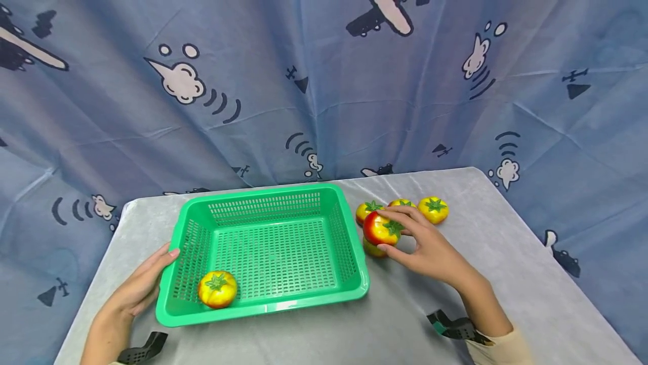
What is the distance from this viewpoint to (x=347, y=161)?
66.9 cm

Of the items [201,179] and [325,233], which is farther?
[201,179]

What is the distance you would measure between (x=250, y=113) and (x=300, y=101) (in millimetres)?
112

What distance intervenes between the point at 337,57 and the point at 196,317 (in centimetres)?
55.4

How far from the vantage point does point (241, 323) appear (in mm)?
456

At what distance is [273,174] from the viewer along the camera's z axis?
66.6 centimetres

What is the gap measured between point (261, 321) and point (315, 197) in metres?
0.295

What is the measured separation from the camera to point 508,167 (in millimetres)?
616

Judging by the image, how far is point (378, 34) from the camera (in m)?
0.447

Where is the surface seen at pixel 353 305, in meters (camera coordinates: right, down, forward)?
(0.078, 0.265, 0.476)

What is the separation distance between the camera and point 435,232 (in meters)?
0.379

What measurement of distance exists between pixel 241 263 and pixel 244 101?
383 mm

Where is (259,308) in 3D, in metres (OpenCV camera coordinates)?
(-0.086, 0.220, 0.384)

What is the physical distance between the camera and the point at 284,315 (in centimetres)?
46.1

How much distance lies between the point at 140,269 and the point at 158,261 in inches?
1.14

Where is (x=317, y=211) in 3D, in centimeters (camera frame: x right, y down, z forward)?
(0.9, 7.8, 58.9)

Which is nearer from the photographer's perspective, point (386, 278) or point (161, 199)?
point (386, 278)

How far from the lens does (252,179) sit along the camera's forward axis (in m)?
0.667

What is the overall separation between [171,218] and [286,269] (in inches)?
13.25

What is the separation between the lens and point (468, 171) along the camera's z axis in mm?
710

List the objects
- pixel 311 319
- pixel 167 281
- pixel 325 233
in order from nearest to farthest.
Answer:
1. pixel 167 281
2. pixel 311 319
3. pixel 325 233

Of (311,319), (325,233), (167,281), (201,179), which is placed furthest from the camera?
(201,179)
